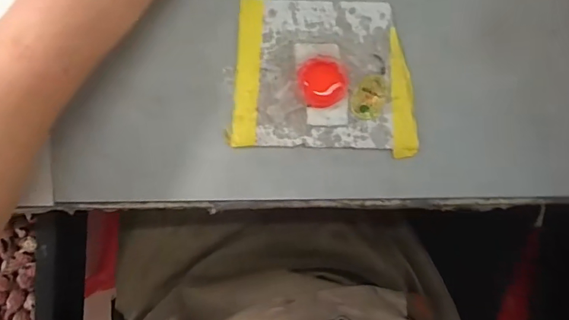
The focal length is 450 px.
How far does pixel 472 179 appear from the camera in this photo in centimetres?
30.6

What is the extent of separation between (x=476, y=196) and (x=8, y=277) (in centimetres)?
53.9

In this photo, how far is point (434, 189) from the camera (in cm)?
30.3

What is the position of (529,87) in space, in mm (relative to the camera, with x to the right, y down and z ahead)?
(152, -45, 297)

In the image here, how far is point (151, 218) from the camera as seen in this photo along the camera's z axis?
486 mm

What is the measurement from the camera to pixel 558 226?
55.8 cm

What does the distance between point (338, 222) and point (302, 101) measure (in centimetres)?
20.2

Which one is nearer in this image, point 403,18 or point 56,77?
point 56,77

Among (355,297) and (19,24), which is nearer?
(19,24)

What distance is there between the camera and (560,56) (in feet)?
0.96

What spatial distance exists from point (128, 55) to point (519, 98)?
0.25m

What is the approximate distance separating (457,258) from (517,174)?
0.23 m

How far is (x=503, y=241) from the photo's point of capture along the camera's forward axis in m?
0.52

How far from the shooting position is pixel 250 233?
0.44 meters

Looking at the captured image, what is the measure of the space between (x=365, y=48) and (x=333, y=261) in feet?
0.76

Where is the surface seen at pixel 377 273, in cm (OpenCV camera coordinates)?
(9.0, 11.2, 45.0)

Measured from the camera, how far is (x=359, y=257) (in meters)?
0.45

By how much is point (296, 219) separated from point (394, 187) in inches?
6.46

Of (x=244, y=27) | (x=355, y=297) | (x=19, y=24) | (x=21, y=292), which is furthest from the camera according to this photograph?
(x=21, y=292)

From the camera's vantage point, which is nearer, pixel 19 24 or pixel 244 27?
pixel 19 24

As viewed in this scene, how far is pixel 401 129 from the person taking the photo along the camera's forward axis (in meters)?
0.29

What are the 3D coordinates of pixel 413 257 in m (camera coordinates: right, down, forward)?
(0.138, 0.105, 0.495)

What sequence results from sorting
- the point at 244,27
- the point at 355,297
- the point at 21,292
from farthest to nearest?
1. the point at 21,292
2. the point at 355,297
3. the point at 244,27
